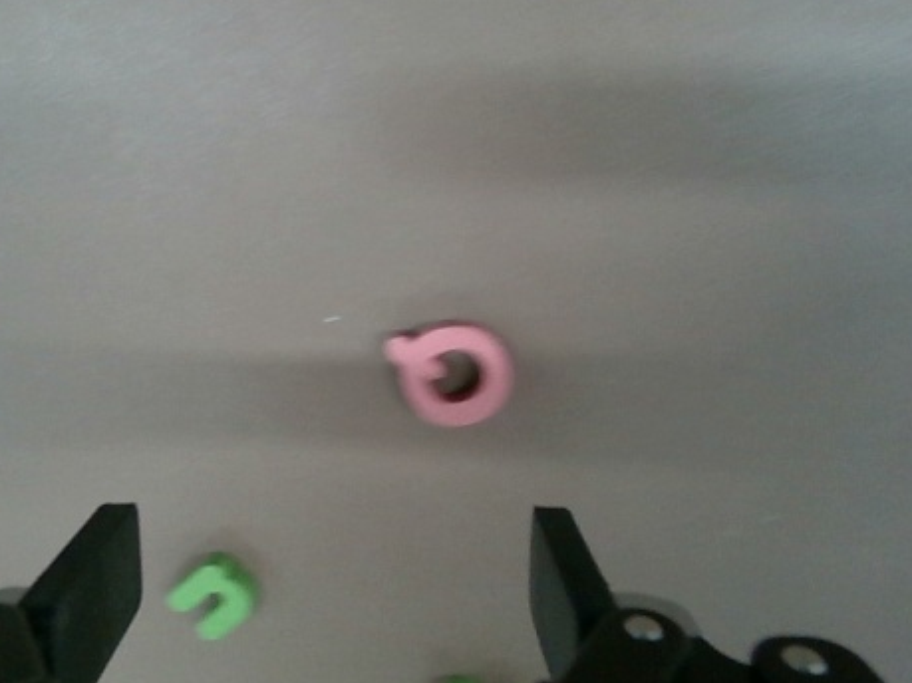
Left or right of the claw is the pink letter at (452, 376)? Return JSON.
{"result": "right"}

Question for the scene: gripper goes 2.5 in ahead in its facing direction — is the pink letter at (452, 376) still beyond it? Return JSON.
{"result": true}

